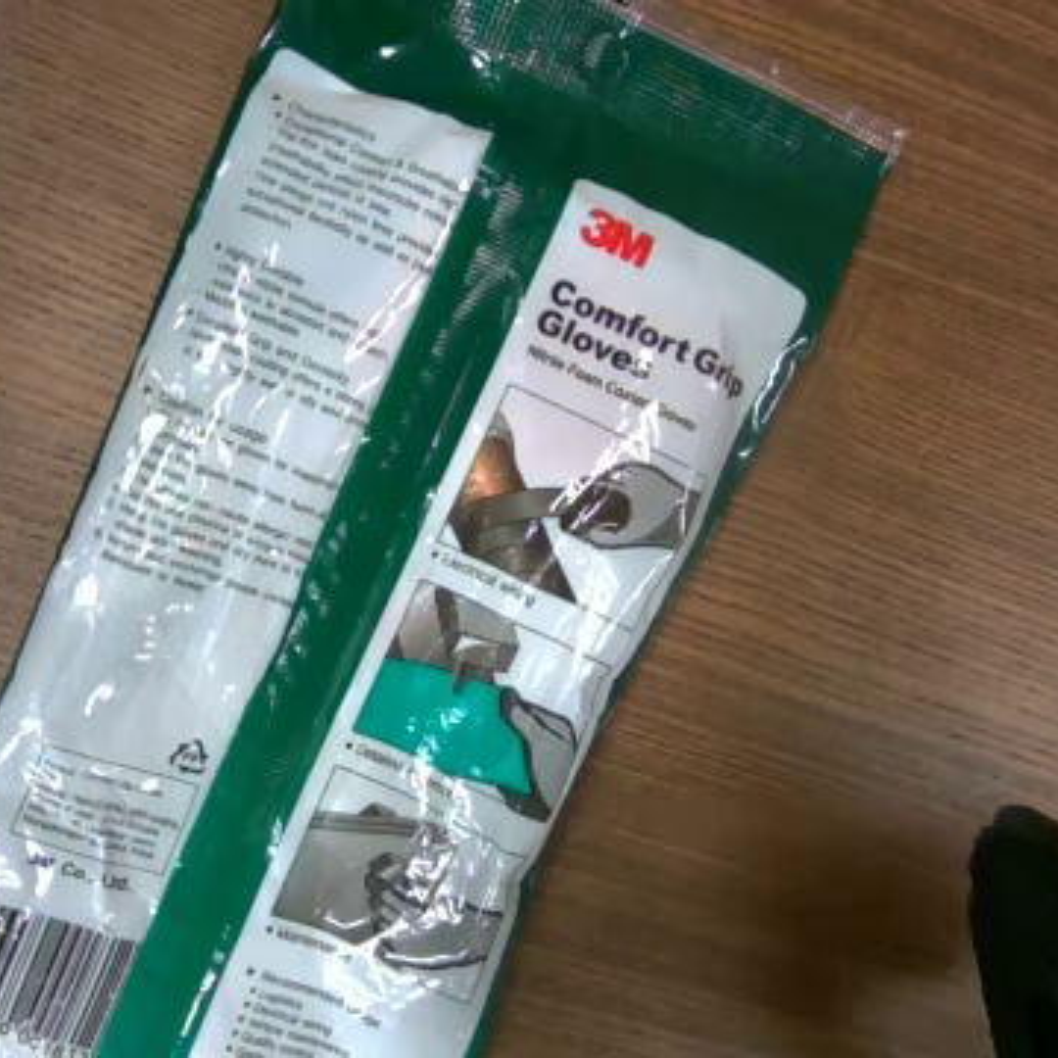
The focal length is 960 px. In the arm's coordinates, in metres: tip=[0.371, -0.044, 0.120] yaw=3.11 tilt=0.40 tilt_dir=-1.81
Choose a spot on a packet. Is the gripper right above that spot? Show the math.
Packet: pixel (530, 218)
Where the gripper would land: (430, 644)
Gap right in the picture ≈ 0.021 m
Gap up in the picture ≈ 0.094 m
Picture right, in the arm's axes = (cos(yaw), sin(yaw)) = (cos(3.11), sin(3.11)) = (-1.000, 0.032)
Picture up, in the arm's axes = (-sin(yaw), cos(yaw)) = (-0.032, -1.000)
Move = gap right · picture right + gap up · picture up = 0.021 · (-1.000, 0.032) + 0.094 · (-0.032, -1.000) = (-0.024, -0.093) m
Target = tip + move = (0.371, -0.044) + (-0.024, -0.093) = (0.347, -0.137) m
Distance to move = √((-0.024)² + (-0.093)²) = 0.096 m
Lined up (within 0.02 m)? 0.096 ≥ 0.02, so no
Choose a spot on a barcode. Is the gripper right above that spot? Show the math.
Barcode: pixel (54, 968)
Where the gripper would land: (430, 644)
Gap right in the picture ≈ -0.085 m
Gap up in the picture ≈ -0.074 m
Picture right, in the arm's axes = (cos(yaw), sin(yaw)) = (cos(3.11), sin(3.11)) = (-1.000, 0.032)
Picture up, in the arm's axes = (-sin(yaw), cos(yaw)) = (-0.032, -1.000)
Move = gap right · picture right + gap up · picture up = -0.085 · (-1.000, 0.032) + (-0.074) · (-0.032, -1.000) = (0.087, 0.071) m
Target = tip + move = (0.371, -0.044) + (0.087, 0.071) = (0.458, 0.027) m
Distance to move = √(0.087² + 0.071²) = 0.112 m
Lined up (within 0.02 m)? 0.112 ≥ 0.02, so no
